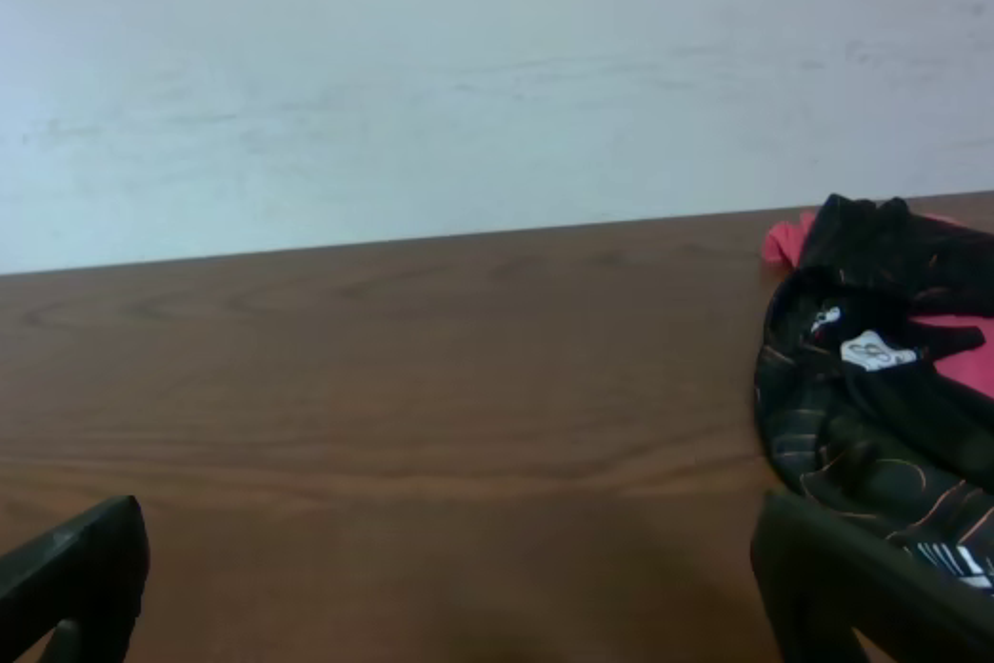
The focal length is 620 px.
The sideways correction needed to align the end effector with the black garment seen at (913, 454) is 21.3 cm right.
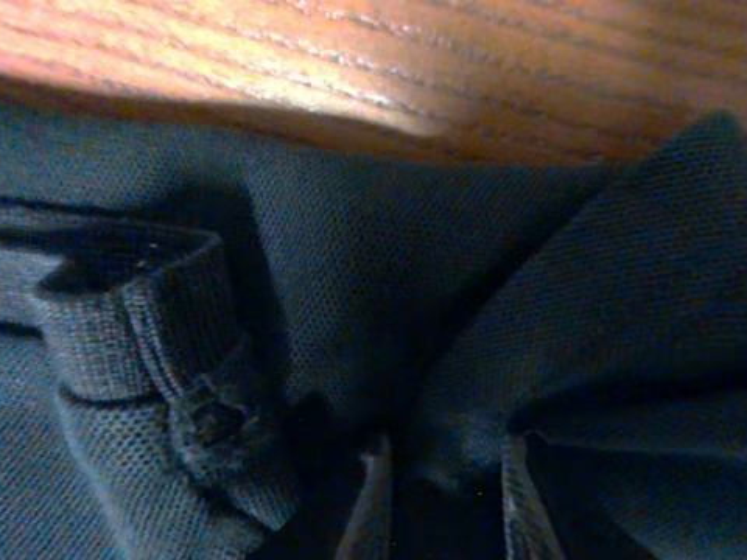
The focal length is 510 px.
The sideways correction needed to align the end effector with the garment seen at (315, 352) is 2.0 cm left.
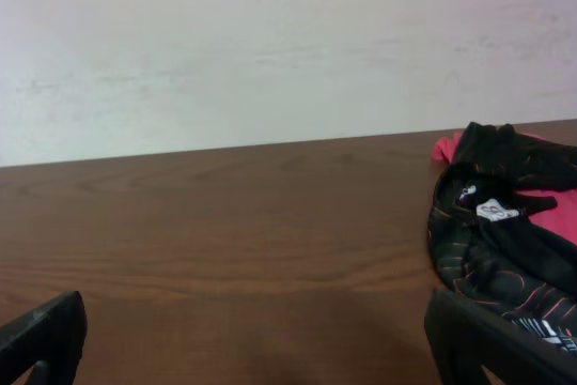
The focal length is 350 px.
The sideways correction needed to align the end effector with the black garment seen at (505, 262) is 20.9 cm right.
